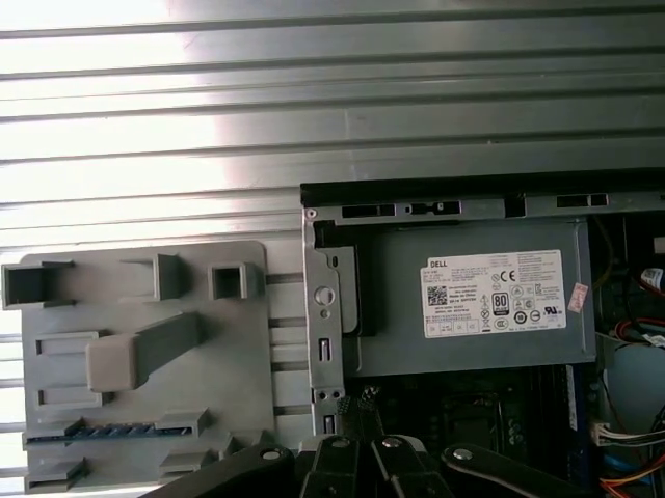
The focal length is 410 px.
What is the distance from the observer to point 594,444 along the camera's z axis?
1.114 feet

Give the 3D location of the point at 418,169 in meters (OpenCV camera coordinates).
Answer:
(0.080, -0.078, 0.379)

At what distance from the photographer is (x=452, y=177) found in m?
0.209

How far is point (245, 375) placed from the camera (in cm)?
36.6

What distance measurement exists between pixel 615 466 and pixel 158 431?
0.377 meters

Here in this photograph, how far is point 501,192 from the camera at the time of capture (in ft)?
0.688

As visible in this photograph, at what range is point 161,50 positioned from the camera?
0.379 metres

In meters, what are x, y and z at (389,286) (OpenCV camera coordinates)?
(0.031, 0.017, 0.218)

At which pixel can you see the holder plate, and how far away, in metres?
(239, 363), 0.366 metres

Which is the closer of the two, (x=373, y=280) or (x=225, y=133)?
(x=373, y=280)

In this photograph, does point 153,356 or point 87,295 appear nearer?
point 153,356

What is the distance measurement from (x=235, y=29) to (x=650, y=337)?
0.431m

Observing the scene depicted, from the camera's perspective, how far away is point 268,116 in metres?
0.379

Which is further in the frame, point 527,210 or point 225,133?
point 225,133

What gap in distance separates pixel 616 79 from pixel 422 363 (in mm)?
357

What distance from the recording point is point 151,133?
14.83 inches

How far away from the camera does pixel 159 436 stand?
0.340 meters

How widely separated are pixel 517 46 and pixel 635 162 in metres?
0.155
